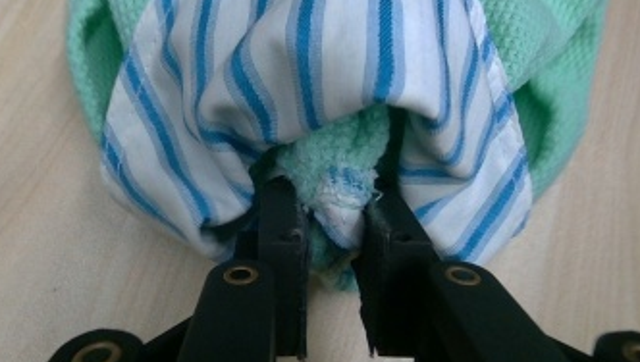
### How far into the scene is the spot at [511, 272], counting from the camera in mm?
Approximately 133 mm.

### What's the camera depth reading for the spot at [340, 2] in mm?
Approximately 72 mm.

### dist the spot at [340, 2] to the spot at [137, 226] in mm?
Approximately 85 mm.

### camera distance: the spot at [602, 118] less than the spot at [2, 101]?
No.

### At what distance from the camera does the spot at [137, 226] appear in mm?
Approximately 118 mm.

